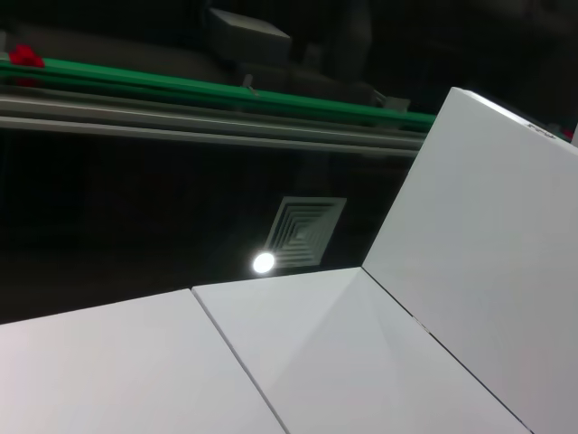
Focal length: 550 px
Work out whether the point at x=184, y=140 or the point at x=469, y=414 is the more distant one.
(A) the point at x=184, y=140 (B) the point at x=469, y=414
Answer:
A
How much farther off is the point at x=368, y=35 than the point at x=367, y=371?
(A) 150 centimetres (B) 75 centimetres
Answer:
A
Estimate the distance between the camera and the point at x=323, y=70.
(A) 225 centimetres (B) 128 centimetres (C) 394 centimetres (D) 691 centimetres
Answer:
A
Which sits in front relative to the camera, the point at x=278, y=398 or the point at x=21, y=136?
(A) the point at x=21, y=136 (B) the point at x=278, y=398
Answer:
B
